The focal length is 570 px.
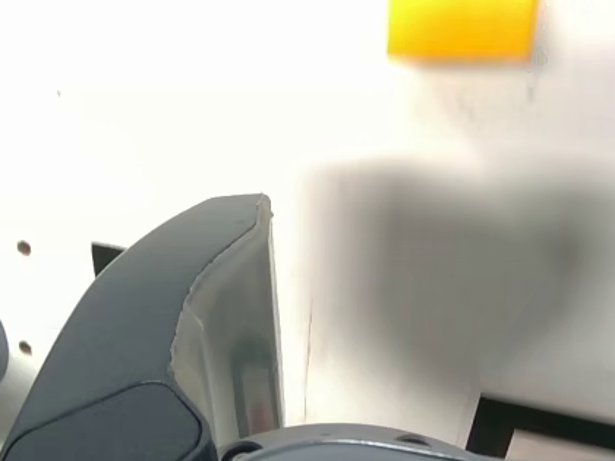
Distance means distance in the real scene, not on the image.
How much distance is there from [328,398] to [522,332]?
95 mm

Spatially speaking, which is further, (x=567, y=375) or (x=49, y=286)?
(x=49, y=286)

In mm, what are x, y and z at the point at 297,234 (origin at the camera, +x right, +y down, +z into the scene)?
(-4, 2, 247)

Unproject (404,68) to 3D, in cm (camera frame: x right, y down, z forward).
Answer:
(3.5, -5.8, 21.1)

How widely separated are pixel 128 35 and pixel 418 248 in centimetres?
14.6

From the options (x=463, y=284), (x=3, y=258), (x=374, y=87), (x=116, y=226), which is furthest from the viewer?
(x=3, y=258)

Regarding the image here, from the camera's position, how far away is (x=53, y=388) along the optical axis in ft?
0.243

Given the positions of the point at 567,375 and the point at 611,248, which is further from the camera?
the point at 567,375

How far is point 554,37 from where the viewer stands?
0.197 meters

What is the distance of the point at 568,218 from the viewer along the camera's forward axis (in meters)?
0.220

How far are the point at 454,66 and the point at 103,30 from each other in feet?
0.454

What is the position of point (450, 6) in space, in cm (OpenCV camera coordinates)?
(3.9, -6.2, 16.3)

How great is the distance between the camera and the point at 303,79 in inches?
8.67

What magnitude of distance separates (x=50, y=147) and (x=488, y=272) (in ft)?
0.656

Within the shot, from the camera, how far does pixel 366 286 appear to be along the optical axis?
249mm

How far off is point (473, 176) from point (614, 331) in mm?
86

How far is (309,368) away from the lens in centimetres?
27.3

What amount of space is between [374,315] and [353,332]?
0.045ft

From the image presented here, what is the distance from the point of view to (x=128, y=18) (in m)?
0.225

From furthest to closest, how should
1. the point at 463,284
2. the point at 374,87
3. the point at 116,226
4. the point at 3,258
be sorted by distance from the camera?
the point at 3,258 → the point at 116,226 → the point at 463,284 → the point at 374,87

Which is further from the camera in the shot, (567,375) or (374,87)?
(567,375)

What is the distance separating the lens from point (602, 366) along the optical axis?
0.241 metres

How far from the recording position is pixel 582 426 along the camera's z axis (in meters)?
0.255
